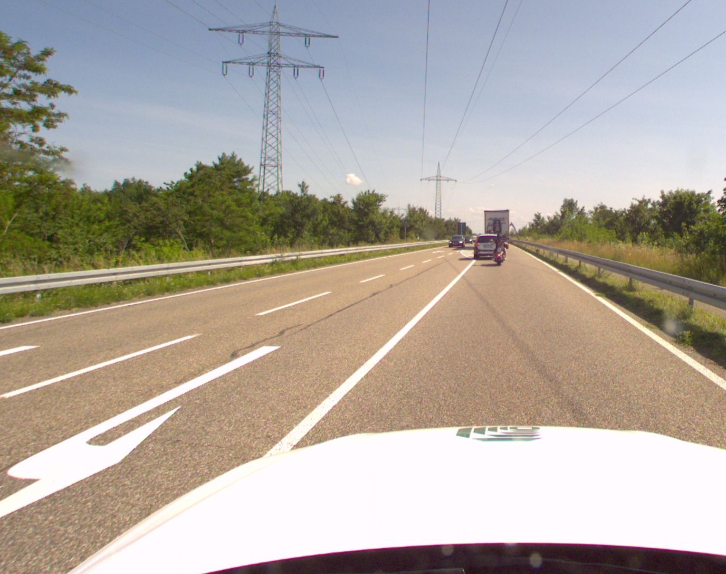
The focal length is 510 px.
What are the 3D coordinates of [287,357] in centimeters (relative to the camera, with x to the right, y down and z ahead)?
(-85, 85, 703)

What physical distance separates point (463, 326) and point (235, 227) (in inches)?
1012

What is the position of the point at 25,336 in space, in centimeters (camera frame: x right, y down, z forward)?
(-502, 67, 970)

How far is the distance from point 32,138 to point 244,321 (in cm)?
1671

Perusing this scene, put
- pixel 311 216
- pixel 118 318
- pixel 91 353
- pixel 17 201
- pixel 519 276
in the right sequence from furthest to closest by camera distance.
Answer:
1. pixel 311 216
2. pixel 17 201
3. pixel 519 276
4. pixel 118 318
5. pixel 91 353

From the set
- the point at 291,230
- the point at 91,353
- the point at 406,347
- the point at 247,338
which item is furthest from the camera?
the point at 291,230

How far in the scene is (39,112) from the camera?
20082mm

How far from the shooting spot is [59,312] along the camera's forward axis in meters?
12.2

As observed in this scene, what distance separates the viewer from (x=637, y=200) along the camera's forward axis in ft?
165

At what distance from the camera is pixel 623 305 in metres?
9.71

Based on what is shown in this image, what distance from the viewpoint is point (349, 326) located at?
9041mm

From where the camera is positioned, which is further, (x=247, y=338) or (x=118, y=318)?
(x=118, y=318)

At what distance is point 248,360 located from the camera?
22.8ft

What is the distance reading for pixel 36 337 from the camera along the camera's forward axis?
953cm

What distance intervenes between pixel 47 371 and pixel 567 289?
10.9 metres

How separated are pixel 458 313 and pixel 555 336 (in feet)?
9.23

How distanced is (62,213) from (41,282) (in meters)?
18.6

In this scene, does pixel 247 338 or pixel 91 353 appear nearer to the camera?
pixel 91 353

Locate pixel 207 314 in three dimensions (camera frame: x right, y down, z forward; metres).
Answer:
(-2.86, 0.48, 11.26)

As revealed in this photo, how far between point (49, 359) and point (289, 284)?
10.0 meters

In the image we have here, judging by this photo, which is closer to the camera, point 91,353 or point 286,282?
point 91,353

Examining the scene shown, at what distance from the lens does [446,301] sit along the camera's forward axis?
38.2 feet

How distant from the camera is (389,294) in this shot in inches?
531
